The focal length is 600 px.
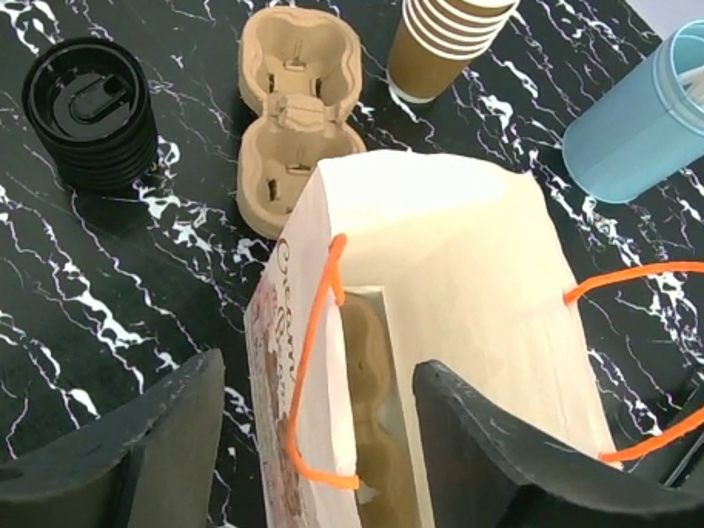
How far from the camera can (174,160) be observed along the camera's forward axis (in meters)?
0.540

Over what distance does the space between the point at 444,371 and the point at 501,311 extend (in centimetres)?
21.1

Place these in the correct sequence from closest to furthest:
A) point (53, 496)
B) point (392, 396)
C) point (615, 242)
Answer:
1. point (53, 496)
2. point (392, 396)
3. point (615, 242)

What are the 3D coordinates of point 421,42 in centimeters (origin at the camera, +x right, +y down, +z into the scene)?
(6.0, -19.4, 53.8)

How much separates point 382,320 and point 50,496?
442 millimetres

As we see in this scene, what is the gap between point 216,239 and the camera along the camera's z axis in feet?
1.728

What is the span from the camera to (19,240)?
48.2cm

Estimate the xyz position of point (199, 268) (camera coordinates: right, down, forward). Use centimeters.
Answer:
(-13.2, 0.4, 51.4)

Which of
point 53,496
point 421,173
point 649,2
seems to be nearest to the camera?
point 53,496

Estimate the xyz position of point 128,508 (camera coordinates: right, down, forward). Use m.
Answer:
(-0.029, 0.032, 0.075)

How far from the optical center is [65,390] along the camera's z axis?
0.455 metres

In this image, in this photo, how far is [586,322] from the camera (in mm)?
598

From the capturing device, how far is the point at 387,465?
1.529ft

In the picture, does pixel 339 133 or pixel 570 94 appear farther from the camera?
pixel 570 94

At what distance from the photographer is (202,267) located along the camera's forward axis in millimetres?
515

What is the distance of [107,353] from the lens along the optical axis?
472 mm

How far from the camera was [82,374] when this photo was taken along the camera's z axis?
462 millimetres

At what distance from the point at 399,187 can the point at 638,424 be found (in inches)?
16.75

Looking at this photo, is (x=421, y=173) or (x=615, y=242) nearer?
(x=421, y=173)

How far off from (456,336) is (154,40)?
411 mm

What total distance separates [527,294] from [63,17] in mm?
499

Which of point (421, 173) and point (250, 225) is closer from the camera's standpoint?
point (421, 173)

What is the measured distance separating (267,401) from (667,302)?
45.1cm
